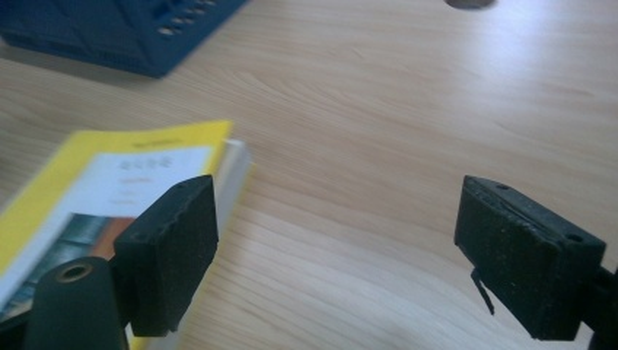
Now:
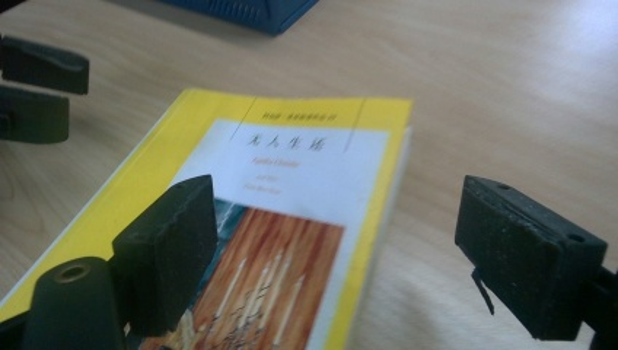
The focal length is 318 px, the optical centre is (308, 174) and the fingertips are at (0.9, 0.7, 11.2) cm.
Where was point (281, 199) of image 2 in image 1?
[137, 207]
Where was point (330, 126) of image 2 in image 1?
[178, 147]
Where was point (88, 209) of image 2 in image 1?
out of view
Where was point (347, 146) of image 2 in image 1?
[187, 161]
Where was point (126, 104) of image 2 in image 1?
[21, 149]
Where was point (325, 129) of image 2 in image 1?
[175, 150]
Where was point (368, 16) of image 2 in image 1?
[242, 55]
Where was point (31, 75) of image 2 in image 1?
out of view
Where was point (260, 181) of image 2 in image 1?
[124, 196]
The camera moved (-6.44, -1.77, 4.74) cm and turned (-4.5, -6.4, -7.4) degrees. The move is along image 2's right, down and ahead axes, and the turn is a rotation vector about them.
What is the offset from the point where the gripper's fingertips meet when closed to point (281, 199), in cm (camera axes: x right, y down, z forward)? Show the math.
In image 1: (137, 207)
Lens distortion: small
Corrected for the turn = (137, 207) rotated by (4.5, 6.4, 7.4) degrees = (180, 162)
Disparity in x = 180 - 281 = -101 px
Pixels from centre = 180 - 308 = -128 px
Depth = (focal length × move right - pixels from centre × move ahead) / disparity = (318 × (-6.44) - (-128) × 4.74) / (-101) = (-2047.92 - (-606.72)) / (-101) = -1441.2 / (-101) = 14.3 cm
Right of the camera = (x - centre x) × depth / focal length = (281 - 308) × 14.3 / 318 = -1.2 cm
Down from the camera = (y - centre y) × depth / focal length = (199 - 174) × 14.3 / 318 = 1.1 cm
From the fingertips = (right, down, depth) - fingertips = (-1.2, 1.1, 14.3) - (0.9, 0.7, 11.2) = (-2.1, 0.4, 3.1) cm
Would closing now pinch that exact spot? no
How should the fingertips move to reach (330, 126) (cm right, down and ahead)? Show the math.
In image 1: (178, 147)
Lens distortion: small
Corrected for the turn = (178, 147) rotated by (4.5, 6.4, 7.4) degrees = (222, 109)
Disparity in x = 222 - 330 = -108 px
Pixels from centre = 222 - 308 = -86 px
Depth = (focal length × move right - pixels from centre × move ahead) / disparity = (318 × (-6.44) - (-86) × 4.74) / (-108) = (-2047.92 - (-407.64)) / (-108) = -1640.28 / (-108) = 15.2 cm
Right of the camera = (x - centre x) × depth / focal length = (330 - 308) × 15.2 / 318 = 1.1 cm
Down from the camera = (y - centre y) × depth / focal length = (126 - 174) × 15.2 / 318 = -2.3 cm
From the fingertips = (right, down, depth) - fingertips = (1.1, -2.3, 15.2) - (0.9, 0.7, 11.2) = (0.2, -3.0, 4.0) cm
Would closing now pinch that exact spot? no
